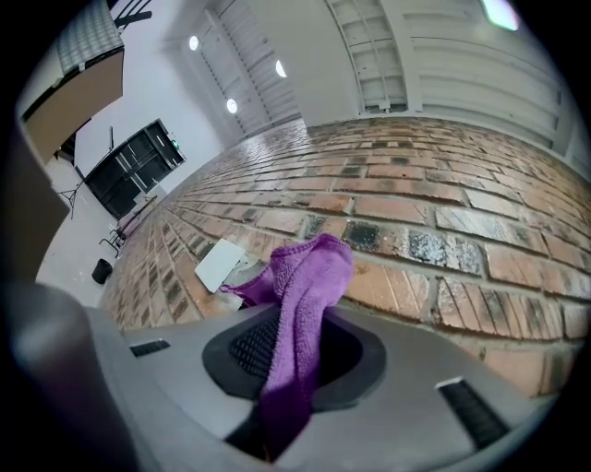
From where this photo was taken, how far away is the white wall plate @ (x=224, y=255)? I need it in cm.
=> 23.9
